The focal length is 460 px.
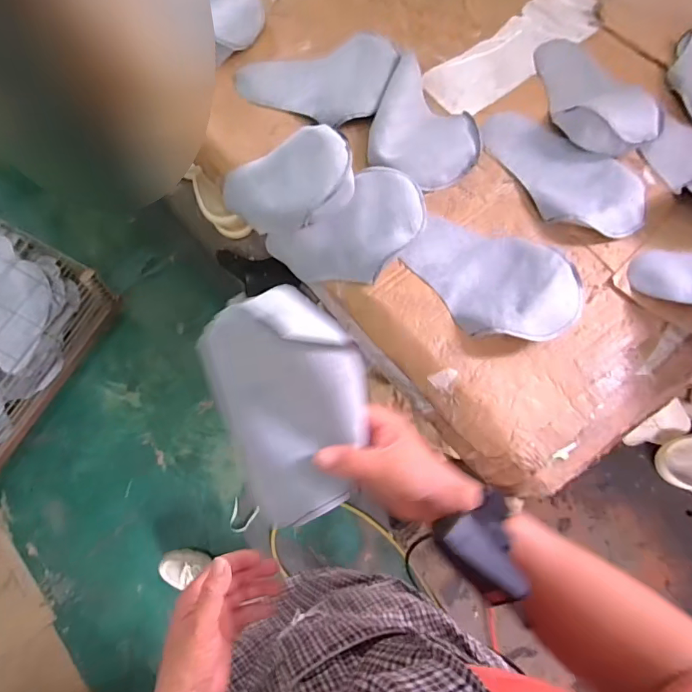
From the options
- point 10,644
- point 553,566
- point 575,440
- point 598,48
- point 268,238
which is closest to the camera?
point 553,566

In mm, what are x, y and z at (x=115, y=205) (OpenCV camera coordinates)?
(-843, -505, 1611)

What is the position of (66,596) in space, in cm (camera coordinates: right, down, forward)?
(-76.8, 68.7, 112.6)

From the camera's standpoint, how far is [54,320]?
113.5cm

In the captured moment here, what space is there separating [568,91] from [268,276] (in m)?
0.79

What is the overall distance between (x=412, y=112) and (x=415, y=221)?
213 mm

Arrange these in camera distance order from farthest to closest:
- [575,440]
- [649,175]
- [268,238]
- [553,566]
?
[649,175] → [268,238] → [575,440] → [553,566]

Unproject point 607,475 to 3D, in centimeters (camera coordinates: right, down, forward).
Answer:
(70.6, 36.7, 136.8)

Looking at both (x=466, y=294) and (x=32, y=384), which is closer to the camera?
(x=466, y=294)

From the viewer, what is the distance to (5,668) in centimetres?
108.1

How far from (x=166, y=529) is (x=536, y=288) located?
3.659 ft

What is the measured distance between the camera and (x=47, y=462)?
121.0 cm

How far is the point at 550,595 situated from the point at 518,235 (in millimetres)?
560

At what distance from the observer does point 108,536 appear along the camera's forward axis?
1.19m

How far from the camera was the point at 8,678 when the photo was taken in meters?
1.08

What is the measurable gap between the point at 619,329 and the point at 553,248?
15.0 centimetres

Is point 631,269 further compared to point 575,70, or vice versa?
point 575,70

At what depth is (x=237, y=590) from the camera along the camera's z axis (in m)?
0.42

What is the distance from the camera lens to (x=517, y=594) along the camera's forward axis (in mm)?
328

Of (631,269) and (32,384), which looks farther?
(32,384)

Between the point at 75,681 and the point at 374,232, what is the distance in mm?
1365

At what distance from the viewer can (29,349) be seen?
1.08m

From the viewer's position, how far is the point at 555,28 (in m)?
0.95
